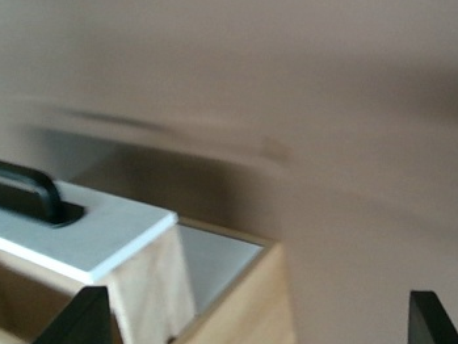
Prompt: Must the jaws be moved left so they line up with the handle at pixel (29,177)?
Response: Yes.

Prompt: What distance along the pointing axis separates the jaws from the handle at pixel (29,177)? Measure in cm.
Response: 21.7 centimeters.

